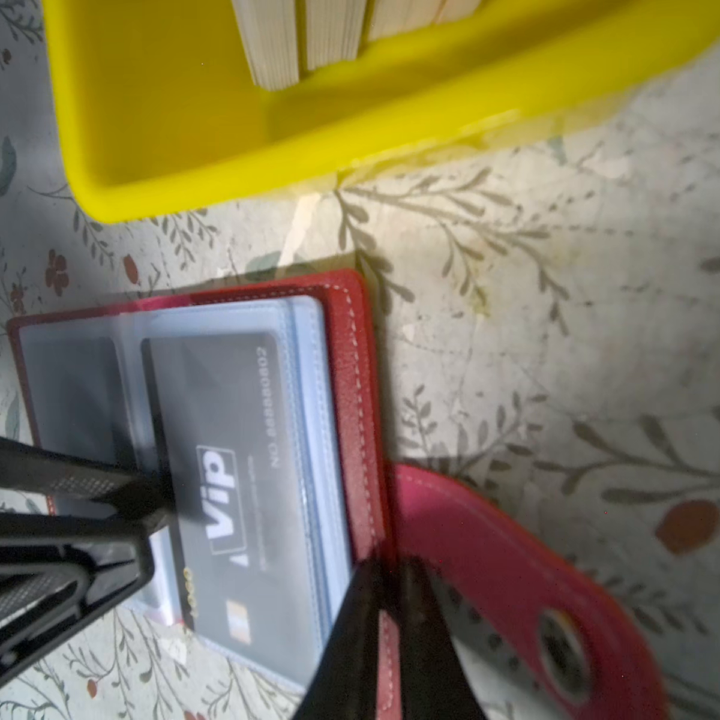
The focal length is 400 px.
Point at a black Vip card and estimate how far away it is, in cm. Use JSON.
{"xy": [221, 403], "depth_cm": 10.2}
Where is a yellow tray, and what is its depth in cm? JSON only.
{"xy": [177, 138], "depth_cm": 7.9}
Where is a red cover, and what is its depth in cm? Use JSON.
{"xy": [513, 578], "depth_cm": 8.0}
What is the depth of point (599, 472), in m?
0.074
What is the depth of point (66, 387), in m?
0.142
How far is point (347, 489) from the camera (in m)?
0.090
